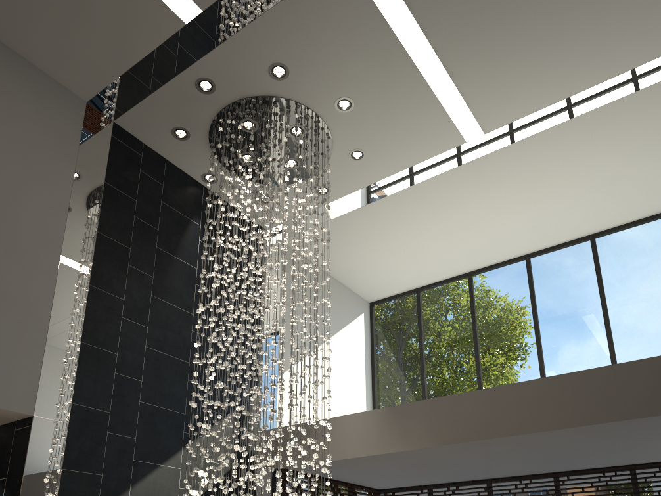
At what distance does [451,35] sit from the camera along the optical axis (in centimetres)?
537

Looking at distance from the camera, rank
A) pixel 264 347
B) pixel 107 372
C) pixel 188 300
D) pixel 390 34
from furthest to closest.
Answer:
1. pixel 264 347
2. pixel 188 300
3. pixel 390 34
4. pixel 107 372

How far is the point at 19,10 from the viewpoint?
5181 mm

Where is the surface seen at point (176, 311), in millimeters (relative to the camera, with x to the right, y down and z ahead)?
(-1611, 652, 5946)

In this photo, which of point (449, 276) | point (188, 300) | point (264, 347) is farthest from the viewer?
point (449, 276)

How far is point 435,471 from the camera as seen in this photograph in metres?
6.52

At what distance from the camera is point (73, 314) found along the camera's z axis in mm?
4944

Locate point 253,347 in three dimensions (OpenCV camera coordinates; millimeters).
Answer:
(-644, 812, 4667)

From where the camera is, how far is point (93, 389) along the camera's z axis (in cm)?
481

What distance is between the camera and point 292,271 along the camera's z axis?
16.4ft

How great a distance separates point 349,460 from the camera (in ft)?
19.4

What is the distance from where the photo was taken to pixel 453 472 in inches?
258

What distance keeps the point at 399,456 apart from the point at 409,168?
3231 mm

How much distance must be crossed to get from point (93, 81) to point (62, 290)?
6.67 ft

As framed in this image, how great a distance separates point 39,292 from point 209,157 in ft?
7.22

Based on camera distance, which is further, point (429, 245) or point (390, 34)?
point (429, 245)

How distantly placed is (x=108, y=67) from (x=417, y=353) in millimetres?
5496

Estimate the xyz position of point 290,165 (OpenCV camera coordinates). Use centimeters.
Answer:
(-45, -88, 674)

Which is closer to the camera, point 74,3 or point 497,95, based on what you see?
point 74,3

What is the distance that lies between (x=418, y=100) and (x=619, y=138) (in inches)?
88.7

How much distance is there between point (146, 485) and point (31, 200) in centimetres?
266

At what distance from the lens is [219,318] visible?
644cm

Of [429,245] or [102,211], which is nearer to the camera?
[102,211]
